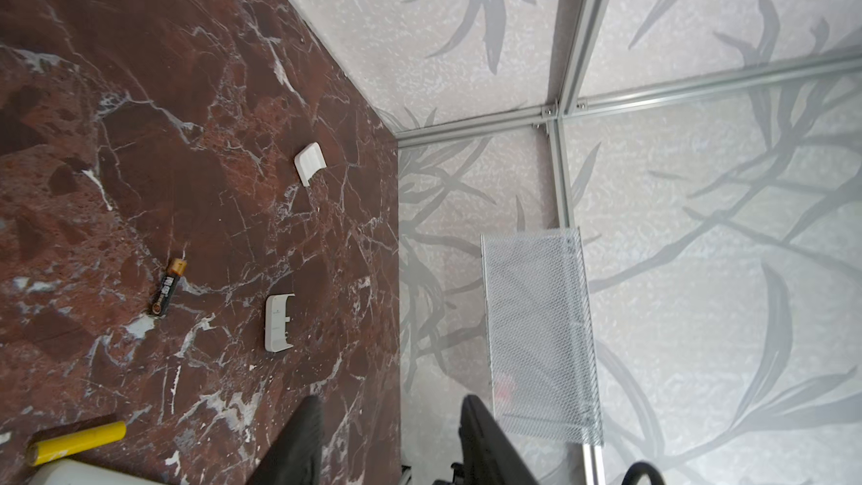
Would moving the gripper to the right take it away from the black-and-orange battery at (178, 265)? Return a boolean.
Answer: true
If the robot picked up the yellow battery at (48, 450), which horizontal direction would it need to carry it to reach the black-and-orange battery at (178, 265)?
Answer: right
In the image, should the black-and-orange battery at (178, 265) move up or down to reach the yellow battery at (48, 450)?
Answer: down
